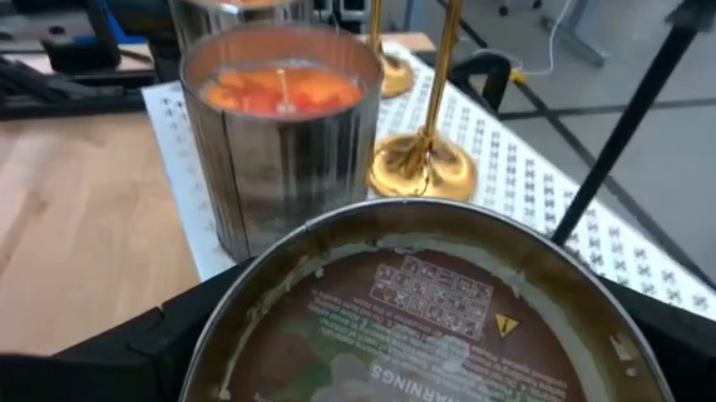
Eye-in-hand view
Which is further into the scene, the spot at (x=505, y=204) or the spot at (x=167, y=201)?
the spot at (x=167, y=201)
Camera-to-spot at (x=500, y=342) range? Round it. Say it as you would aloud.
eight centimetres
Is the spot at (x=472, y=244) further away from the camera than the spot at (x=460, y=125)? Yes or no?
no
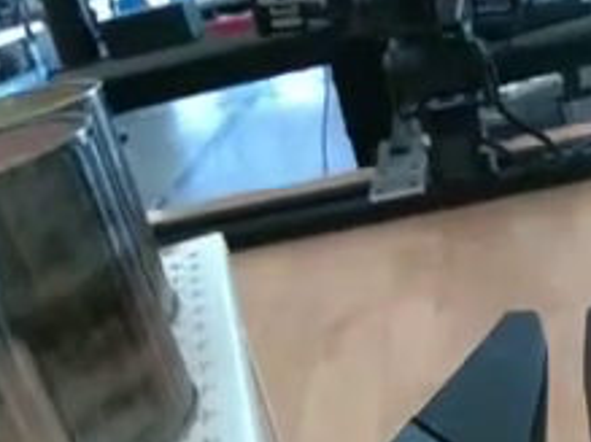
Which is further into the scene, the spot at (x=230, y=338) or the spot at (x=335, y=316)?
the spot at (x=335, y=316)
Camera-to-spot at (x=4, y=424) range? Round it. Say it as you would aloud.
sixteen centimetres
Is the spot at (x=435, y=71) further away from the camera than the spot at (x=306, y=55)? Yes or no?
no
